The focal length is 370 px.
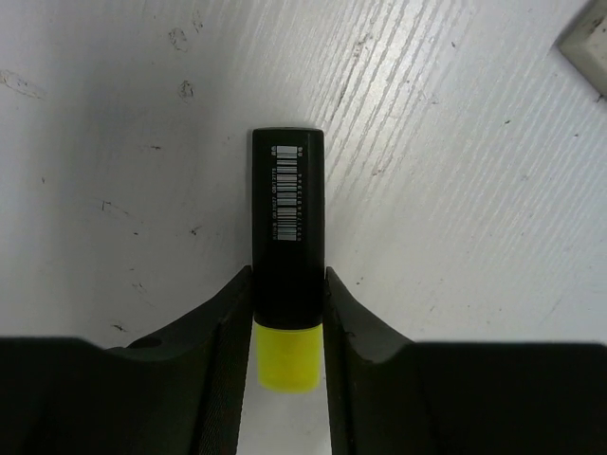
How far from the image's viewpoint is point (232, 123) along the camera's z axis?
0.127 metres

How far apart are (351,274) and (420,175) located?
48 millimetres

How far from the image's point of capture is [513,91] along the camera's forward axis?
130mm

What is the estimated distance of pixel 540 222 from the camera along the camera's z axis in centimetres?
15.1

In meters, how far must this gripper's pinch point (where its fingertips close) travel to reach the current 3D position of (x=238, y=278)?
0.026

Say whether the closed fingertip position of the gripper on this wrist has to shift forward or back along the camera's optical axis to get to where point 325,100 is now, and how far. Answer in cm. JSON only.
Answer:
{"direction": "back", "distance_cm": 2.3}

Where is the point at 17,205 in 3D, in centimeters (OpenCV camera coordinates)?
(-10.2, -1.0, 13.1)

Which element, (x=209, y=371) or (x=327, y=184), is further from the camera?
(x=327, y=184)

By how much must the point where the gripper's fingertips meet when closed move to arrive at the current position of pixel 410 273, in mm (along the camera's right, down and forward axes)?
(51, 0, 6)

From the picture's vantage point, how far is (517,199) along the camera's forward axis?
5.77 inches

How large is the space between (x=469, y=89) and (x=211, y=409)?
0.127 m

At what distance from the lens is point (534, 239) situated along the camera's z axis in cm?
15.4

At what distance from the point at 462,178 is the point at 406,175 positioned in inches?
0.88

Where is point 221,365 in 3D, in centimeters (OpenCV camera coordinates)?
(-1.8, 2.8, 7.9)

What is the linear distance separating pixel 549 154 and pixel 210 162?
12.7 centimetres

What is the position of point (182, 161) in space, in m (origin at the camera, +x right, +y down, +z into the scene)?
(-0.043, -0.025, 0.130)

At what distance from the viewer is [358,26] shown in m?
0.118

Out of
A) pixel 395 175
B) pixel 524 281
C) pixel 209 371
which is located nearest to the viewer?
pixel 209 371

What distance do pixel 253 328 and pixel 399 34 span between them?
0.121 metres

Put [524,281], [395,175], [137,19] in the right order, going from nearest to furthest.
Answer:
1. [137,19]
2. [395,175]
3. [524,281]

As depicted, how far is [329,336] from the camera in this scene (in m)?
0.082

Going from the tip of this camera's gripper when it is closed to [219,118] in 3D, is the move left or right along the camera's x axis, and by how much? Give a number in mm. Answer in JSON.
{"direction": "left", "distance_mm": 22}

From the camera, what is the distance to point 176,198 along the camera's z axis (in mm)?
135

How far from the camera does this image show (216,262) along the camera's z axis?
146 millimetres

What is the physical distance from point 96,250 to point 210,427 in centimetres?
9.7

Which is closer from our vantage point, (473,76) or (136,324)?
(473,76)
